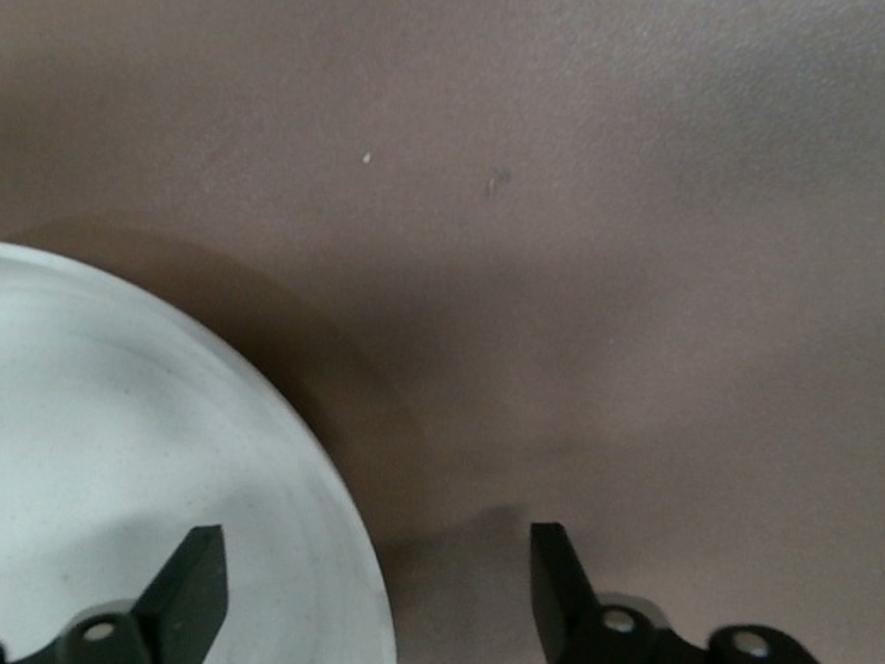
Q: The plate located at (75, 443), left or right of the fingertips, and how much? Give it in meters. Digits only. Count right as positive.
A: -0.081
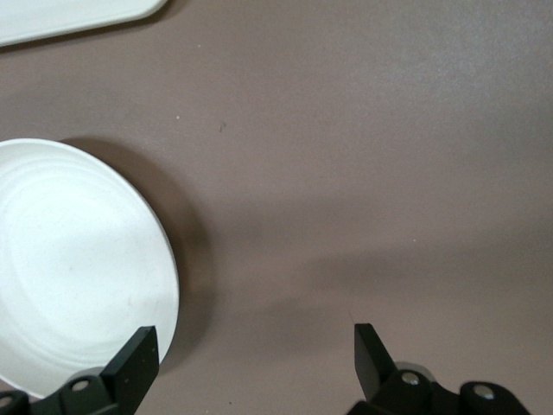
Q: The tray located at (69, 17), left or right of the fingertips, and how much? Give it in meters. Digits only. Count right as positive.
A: -0.125
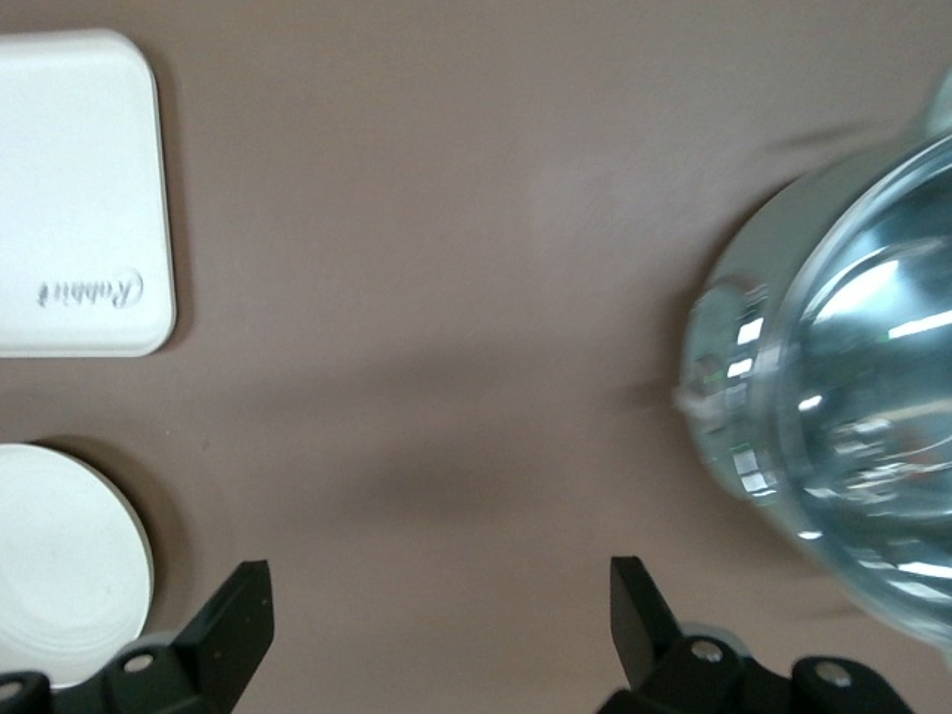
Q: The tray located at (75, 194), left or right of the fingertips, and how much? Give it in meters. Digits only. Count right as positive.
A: -0.281
